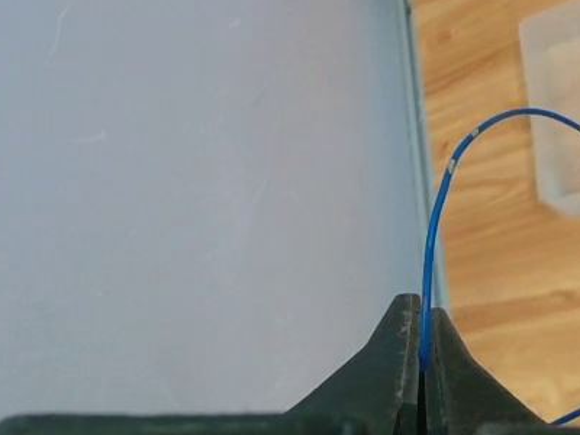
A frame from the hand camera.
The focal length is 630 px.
In this image, the depth of pixel column 157, row 31 is roughly 468 millimeters.
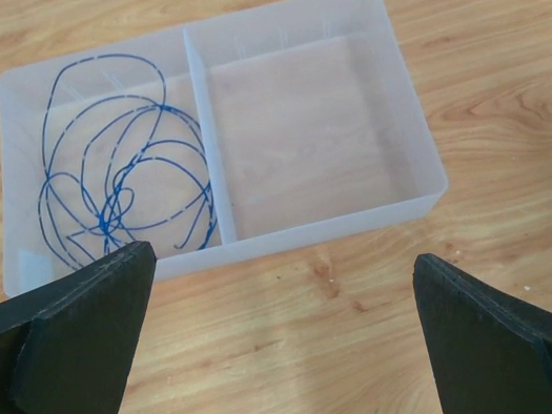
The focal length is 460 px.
In this image, the depth of pixel column 396, row 388 is roughly 301 millimeters.
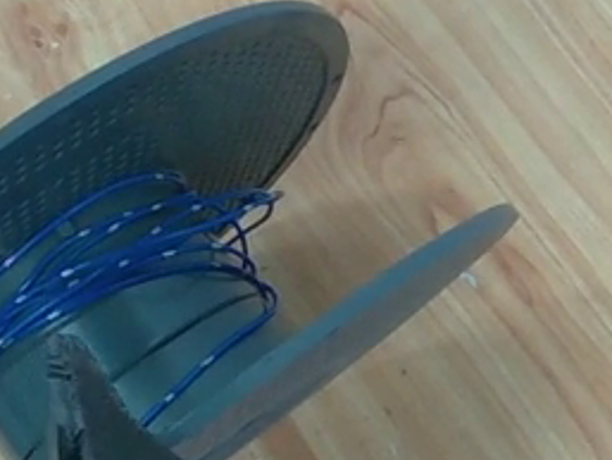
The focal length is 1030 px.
In this image, the depth of pixel column 94, row 253 is roughly 235 millimeters.
